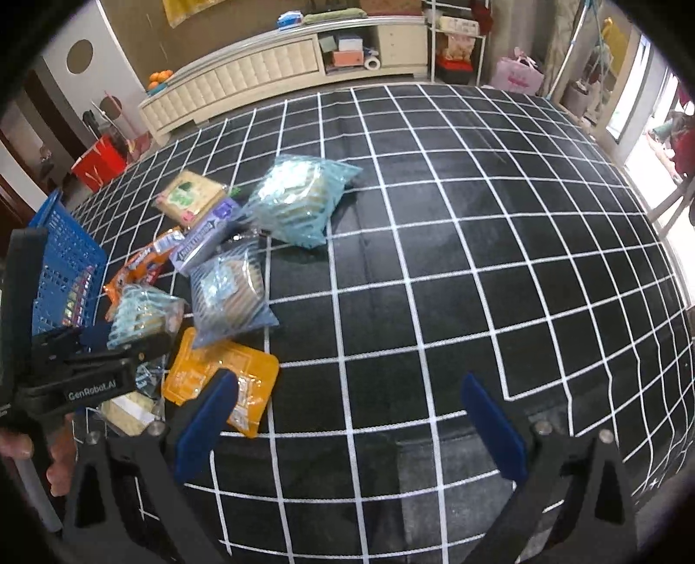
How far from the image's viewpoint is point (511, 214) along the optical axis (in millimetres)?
193

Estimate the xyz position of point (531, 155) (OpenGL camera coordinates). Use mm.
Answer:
(211, 162, -222)

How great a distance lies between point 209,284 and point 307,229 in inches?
3.29

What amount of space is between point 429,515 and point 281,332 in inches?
6.27

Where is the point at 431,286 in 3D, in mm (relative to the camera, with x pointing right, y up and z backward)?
(57, 6, -177)

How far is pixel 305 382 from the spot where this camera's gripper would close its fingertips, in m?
0.048

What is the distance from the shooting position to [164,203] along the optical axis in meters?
0.242

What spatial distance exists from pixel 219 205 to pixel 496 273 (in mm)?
236

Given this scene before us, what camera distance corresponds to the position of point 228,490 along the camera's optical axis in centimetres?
13.4

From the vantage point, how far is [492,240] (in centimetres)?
18.5

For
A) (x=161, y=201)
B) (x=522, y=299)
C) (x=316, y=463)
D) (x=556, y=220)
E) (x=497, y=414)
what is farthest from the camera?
(x=161, y=201)

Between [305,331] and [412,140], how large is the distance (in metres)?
0.223

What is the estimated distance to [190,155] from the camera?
302 millimetres

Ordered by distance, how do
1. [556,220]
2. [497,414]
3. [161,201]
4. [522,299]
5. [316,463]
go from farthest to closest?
1. [161,201]
2. [556,220]
3. [522,299]
4. [316,463]
5. [497,414]

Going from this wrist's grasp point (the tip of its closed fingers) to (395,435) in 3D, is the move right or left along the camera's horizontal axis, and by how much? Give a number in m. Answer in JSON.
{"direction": "right", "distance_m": 0.027}

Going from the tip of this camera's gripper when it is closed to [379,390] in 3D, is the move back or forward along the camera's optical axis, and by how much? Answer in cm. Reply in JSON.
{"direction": "forward", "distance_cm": 2.5}

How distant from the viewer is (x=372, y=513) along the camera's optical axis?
12.2cm

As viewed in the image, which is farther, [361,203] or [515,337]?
[361,203]

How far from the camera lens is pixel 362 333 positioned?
170 millimetres

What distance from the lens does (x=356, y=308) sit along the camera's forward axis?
0.178 metres

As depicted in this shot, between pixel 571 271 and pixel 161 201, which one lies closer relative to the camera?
pixel 571 271

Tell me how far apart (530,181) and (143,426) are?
1.360 ft

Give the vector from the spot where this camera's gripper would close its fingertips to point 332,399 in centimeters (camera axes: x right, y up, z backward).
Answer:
(-1.1, -2.8, -2.7)

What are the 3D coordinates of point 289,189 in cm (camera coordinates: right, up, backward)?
(-4.4, 7.9, -18.5)

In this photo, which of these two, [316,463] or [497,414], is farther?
[316,463]

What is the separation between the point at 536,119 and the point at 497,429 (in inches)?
16.74

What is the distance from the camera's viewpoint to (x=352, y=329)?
17.2cm
